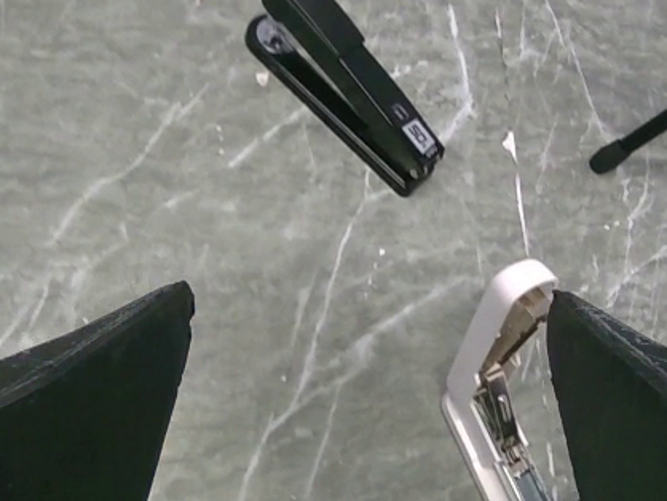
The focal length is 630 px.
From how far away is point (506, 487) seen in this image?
0.333 meters

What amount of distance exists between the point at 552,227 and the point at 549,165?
50mm

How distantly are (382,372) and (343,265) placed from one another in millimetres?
65

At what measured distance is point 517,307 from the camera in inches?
10.27

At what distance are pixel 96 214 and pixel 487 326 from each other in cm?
21.0

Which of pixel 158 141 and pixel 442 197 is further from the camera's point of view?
pixel 442 197

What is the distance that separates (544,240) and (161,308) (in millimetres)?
327

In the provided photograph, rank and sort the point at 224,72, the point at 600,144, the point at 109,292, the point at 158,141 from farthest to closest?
the point at 600,144, the point at 224,72, the point at 158,141, the point at 109,292

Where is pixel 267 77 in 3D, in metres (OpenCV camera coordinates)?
(-0.042, -0.111, 0.401)

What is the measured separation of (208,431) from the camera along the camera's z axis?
0.314 m

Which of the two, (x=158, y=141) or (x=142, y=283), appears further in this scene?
(x=158, y=141)

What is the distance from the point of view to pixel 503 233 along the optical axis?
1.320ft

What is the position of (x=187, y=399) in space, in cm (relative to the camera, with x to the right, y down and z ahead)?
(-7.1, 7.3, 31.7)

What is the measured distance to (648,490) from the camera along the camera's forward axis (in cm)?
8.7

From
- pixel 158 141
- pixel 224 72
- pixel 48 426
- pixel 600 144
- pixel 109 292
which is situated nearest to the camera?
pixel 48 426

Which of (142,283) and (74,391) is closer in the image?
(74,391)

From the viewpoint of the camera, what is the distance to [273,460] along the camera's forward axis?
12.43 inches

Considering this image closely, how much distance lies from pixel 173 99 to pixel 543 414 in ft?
0.943

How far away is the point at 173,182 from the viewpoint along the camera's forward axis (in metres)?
0.358

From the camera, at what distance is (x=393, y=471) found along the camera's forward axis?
0.328 meters

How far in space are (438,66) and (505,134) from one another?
0.228 feet

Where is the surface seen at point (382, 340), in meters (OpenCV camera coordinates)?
(0.028, 0.050, 0.353)

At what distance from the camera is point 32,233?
329 mm
